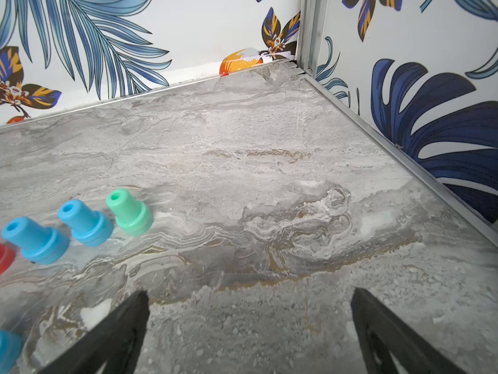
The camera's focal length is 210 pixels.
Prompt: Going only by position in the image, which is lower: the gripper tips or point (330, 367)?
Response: Point (330, 367).

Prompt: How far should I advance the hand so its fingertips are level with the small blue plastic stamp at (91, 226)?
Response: ~77 mm.

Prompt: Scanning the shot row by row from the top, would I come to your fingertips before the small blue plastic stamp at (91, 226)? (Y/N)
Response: N.

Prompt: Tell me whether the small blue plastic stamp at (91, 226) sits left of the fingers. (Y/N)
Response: Y.

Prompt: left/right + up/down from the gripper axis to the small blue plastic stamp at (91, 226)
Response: 135 mm left; 20 mm down.

